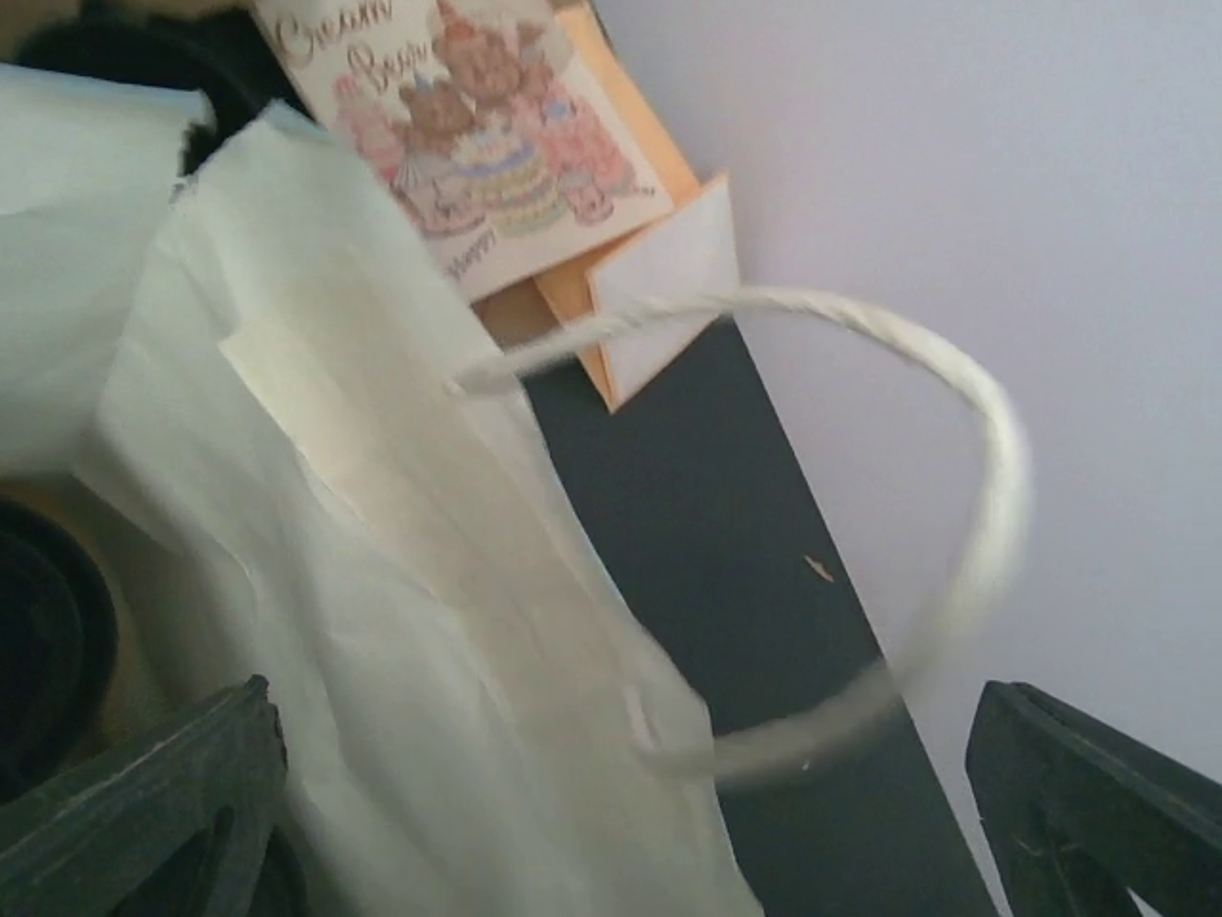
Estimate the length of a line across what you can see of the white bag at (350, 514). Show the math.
True span ~ 31.9 cm
Opposite edges: (155, 666), (602, 320)
Apparent span = sqrt((602 - 155)**2 + (666 - 320)**2) = 565 px
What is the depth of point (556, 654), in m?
0.178
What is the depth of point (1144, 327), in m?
0.483
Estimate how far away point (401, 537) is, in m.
0.173
